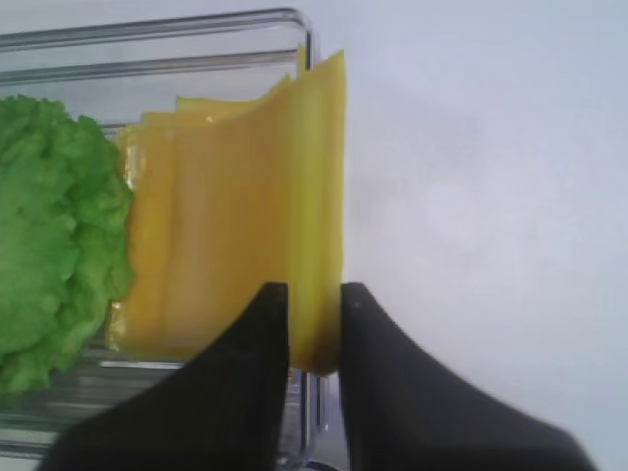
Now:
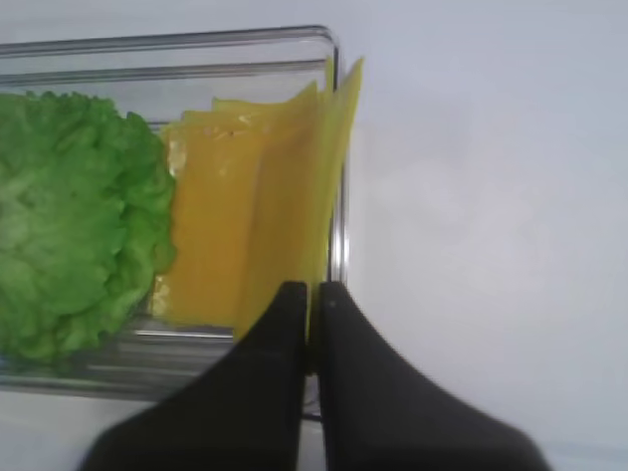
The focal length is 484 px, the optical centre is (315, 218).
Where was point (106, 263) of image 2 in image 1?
[57, 290]
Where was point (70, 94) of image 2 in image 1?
[15, 96]
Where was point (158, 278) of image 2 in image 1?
[116, 305]
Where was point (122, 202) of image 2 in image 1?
[74, 220]
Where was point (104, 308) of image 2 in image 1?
[55, 342]
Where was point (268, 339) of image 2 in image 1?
on the gripper
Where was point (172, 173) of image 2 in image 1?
[130, 185]
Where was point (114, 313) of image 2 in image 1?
[66, 347]
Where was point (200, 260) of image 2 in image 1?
[163, 285]
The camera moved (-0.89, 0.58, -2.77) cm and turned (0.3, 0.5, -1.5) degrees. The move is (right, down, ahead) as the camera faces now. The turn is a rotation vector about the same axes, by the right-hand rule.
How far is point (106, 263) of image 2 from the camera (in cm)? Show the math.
In image 1: (57, 290)
Lens distortion: small
Corrected for the turn = (57, 290) rotated by (-0.3, -0.5, 1.5) degrees = (50, 286)
Disparity in x = 50 − 106 = -56 px
Pixels from centre = 50 − 315 = -265 px
Depth = (focal length × move right − pixels from centre × move ahead) ÷ disparity = (484 × (-0.89) − (-265) × (-2.77)) ÷ (-56) = (-430.76 − 734.05) ÷ (-56) = -1164.81 ÷ (-56) = 20.8 cm
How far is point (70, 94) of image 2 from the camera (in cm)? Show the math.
In image 1: (15, 96)
Lens distortion: small
Corrected for the turn = (15, 96) rotated by (-0.3, -0.5, 1.5) degrees = (13, 90)
Disparity in x = 13 − 70 = -57 px
Pixels from centre = 13 − 315 = -302 px
Depth = (focal length × move right − pixels from centre × move ahead) ÷ disparity = (484 × (-0.89) − (-302) × (-2.77)) ÷ (-57) = (-430.76 − 836.54) ÷ (-57) = -1267.3 ÷ (-57) = 22.2 cm
